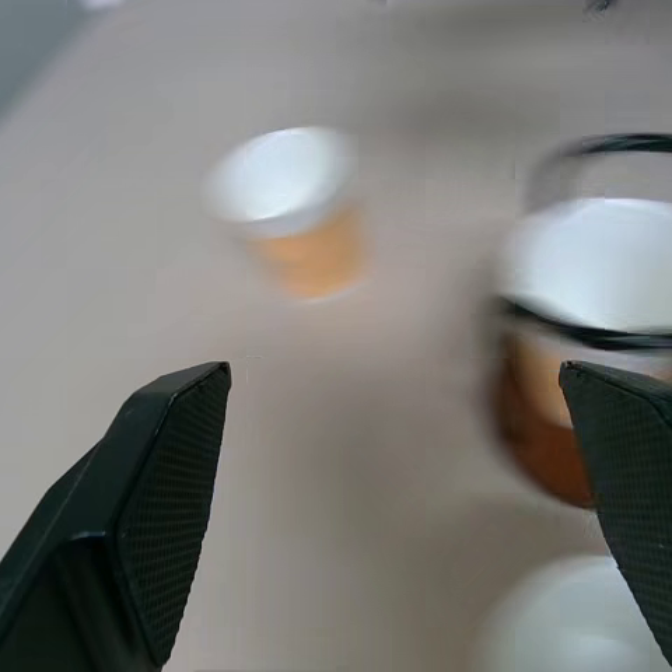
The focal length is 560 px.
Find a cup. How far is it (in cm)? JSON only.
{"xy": [294, 216], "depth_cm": 29.7}
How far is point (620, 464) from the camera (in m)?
0.084
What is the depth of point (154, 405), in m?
0.076
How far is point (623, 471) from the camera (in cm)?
8.3
